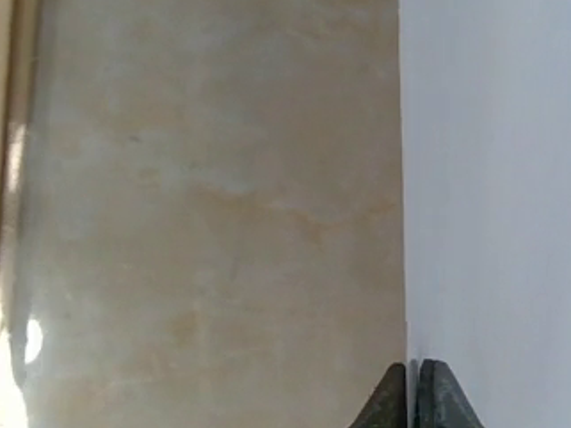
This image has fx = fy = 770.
The camera depth at the surface at (52, 226) is 11.6 inches.
The distance between the lens and the surface at (18, 348) is 11.7 inches.
Between the surface at (385, 61) and the surface at (52, 226), the distance is 5.4 inches.
The surface at (120, 363) has a depth from the camera of 11.9 inches.
Between the surface at (290, 290) and the surface at (176, 217), the distance is 2.0 inches.
The real-world distance between the surface at (120, 363) and the surface at (280, 212) is approximately 3.2 inches.
The z-distance from the camera to the surface at (290, 290) is 12.1 inches.
